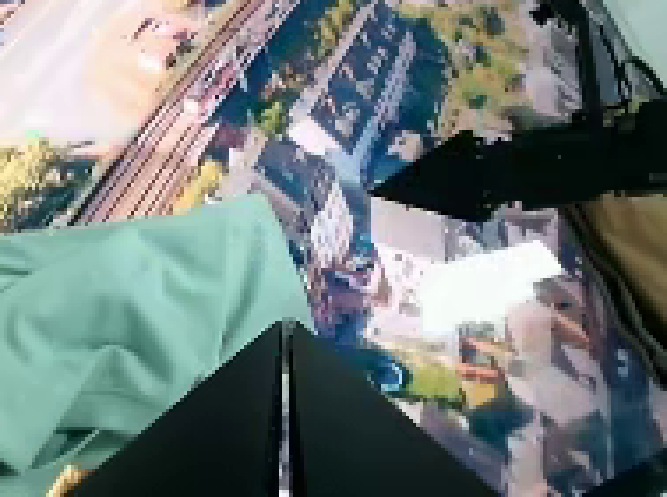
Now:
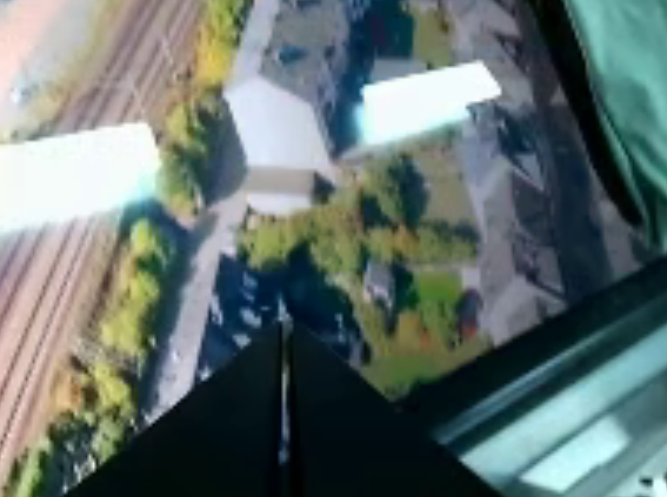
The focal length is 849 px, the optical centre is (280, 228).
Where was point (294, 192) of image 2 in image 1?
hidden
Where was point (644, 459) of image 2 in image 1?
out of view
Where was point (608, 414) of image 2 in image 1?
out of view
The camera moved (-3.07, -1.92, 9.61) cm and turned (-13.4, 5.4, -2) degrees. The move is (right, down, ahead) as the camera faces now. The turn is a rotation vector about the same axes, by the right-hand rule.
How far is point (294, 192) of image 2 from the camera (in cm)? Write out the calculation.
Match in image 1: hidden, so can't triangulate
Depth ≈ 59.9 cm
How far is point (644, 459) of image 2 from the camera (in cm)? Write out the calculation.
Match in image 1: out of view, so can't triangulate
Depth ≈ 74.5 cm
